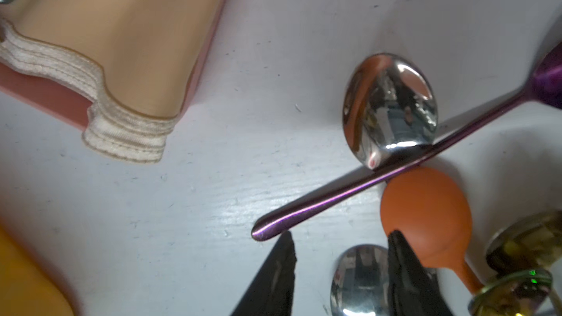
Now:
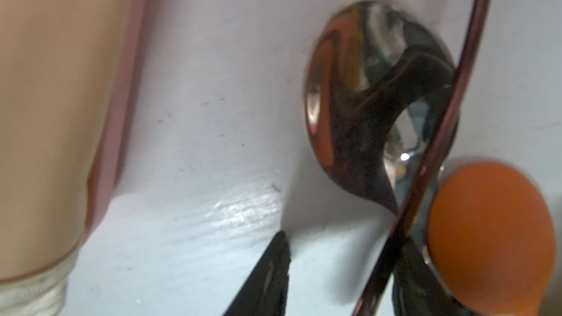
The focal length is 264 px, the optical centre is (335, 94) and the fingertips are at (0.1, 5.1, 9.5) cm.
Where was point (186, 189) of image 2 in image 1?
[237, 105]
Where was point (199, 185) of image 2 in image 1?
[246, 103]
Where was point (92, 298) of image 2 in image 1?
[161, 183]
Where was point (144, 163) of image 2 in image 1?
[212, 83]
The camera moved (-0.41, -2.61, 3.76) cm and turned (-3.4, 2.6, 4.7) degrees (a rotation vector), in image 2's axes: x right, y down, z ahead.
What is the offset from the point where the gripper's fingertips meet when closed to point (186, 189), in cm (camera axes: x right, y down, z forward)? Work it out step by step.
Match in image 1: (237, 105)
Lens distortion: small
Corrected for the turn = (237, 105) rotated by (3.4, -2.6, -4.7) degrees = (224, 98)
Shift in y = 98 - 189 = -91 px
Pixels from centre = 98 - 94 = 4 px
Depth = (focal length · move down - pixels from centre · move ahead) / shift = (264 · (-2.61) - 4 · 3.76) / (-91) = (-689.04 - 15.04) / (-91) = -704.08 / (-91) = 7.7 cm
Right of the camera ≈ -4.4 cm
Down from the camera ≈ 2.6 cm
Offset = (right, down, depth) - fingertips = (-4.4, 2.6, 7.7) - (0.1, 5.1, 9.5) = (-4.5, -2.5, -1.8) cm
Between the fingers? no
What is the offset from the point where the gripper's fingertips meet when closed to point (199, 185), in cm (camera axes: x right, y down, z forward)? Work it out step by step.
Match in image 1: (246, 103)
Lens distortion: small
Corrected for the turn = (246, 103) rotated by (3.4, -2.6, -4.7) degrees = (233, 95)
Shift in y = 95 - 185 = -90 px
Pixels from centre = 95 - 94 = 1 px
Depth = (focal length · move down - pixels from centre · move ahead) / shift = (264 · (-2.61) - 1 · 3.76) / (-90) = (-689.04 - 3.76) / (-90) = -692.8 / (-90) = 7.7 cm
Right of the camera ≈ -4.0 cm
Down from the camera ≈ 2.5 cm
Offset = (right, down, depth) - fingertips = (-4.0, 2.5, 7.7) - (0.1, 5.1, 9.5) = (-4.1, -2.6, -1.8) cm
Between the fingers? no
